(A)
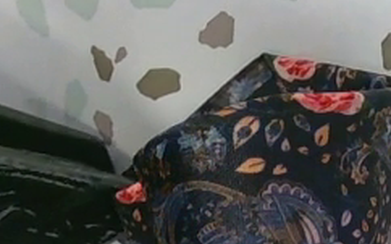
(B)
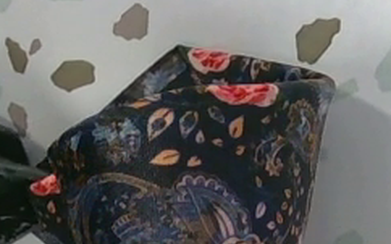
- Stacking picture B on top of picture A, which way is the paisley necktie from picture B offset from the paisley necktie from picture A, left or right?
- left
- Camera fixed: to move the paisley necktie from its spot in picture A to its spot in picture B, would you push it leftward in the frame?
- yes
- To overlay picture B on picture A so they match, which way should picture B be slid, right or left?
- right
